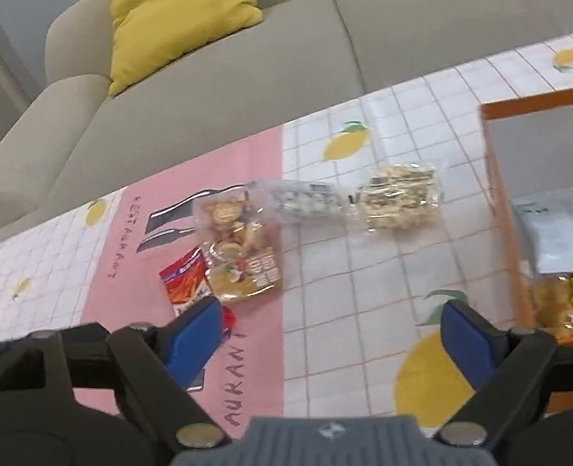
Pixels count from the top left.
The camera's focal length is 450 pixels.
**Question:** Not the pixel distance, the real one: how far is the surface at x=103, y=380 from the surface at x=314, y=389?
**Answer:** Around 11 in, point to point.

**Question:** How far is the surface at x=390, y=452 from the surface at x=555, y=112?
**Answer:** Best guess: 14 in.

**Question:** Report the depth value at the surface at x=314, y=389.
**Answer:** The depth is 14 in.

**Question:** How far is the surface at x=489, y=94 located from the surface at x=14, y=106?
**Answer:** Approximately 124 in.

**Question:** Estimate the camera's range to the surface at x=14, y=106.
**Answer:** The surface at x=14, y=106 sits about 105 in away.

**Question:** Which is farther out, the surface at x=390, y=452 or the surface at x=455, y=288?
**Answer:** The surface at x=455, y=288 is the more distant one.

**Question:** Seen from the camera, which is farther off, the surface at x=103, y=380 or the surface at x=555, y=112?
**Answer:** My answer is the surface at x=555, y=112.

